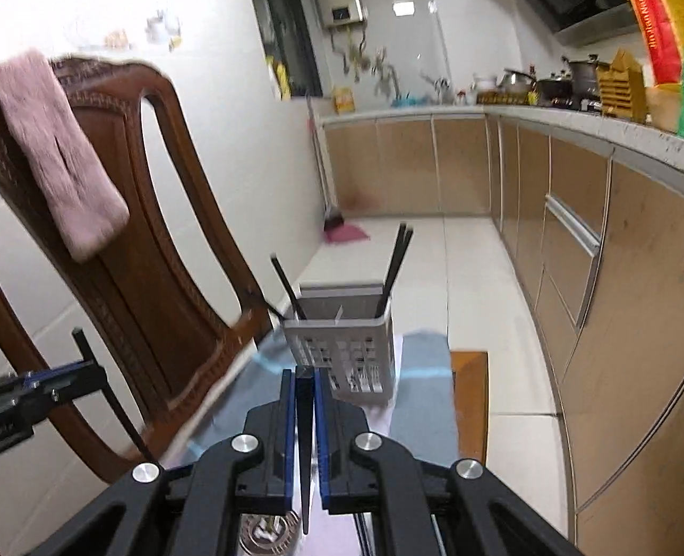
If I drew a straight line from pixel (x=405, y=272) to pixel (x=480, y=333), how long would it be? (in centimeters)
57.9 cm.
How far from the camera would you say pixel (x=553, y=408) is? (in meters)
0.796 m.
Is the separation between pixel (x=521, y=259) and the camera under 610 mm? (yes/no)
No.
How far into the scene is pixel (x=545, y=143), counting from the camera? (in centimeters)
86.6 cm.
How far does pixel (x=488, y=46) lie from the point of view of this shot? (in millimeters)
1688 mm.
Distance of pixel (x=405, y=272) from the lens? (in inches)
65.1 in.
